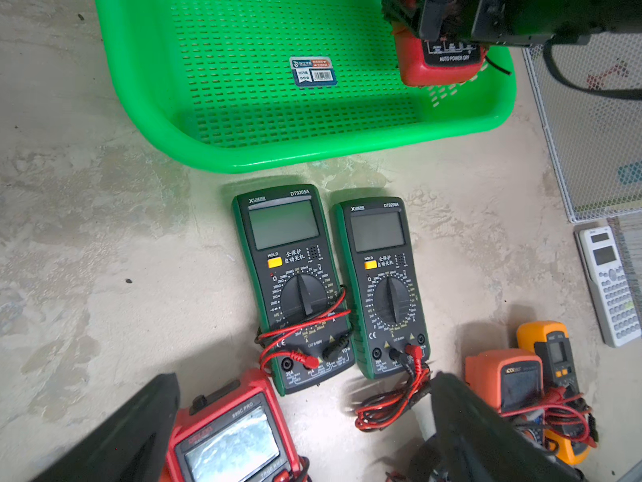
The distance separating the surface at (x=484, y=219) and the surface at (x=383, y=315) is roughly 219mm.
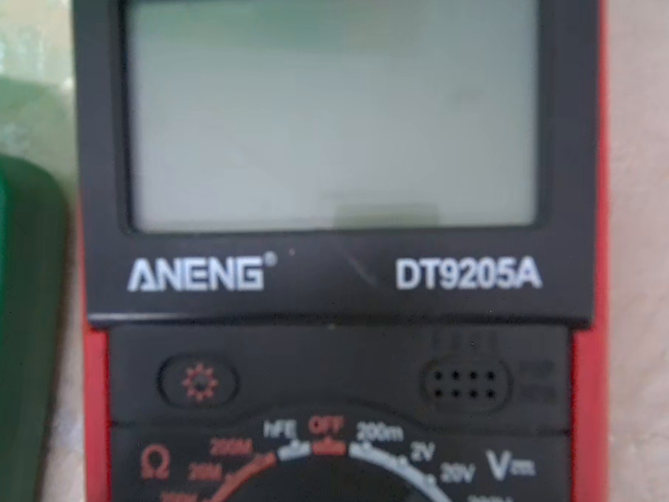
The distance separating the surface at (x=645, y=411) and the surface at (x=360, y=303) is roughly 74mm.
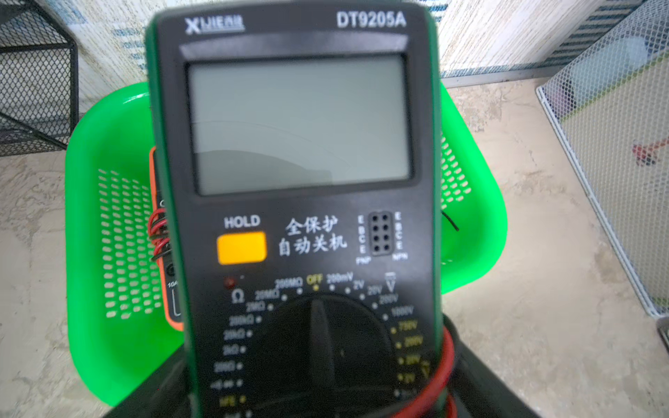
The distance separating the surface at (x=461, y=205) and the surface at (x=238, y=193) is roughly 241mm.
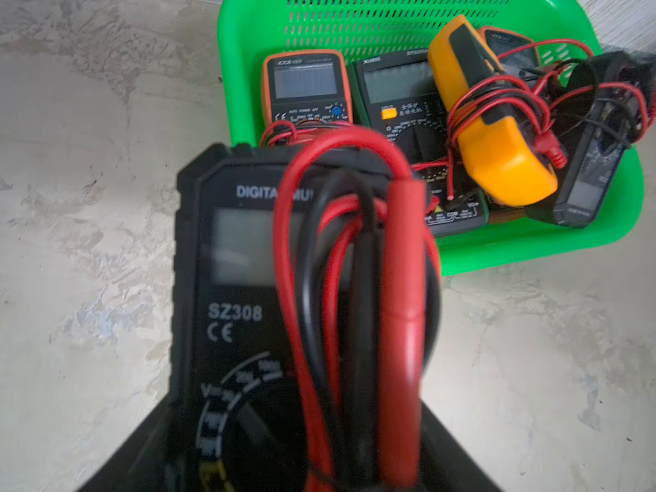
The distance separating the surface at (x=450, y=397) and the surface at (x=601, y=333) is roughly 216mm.
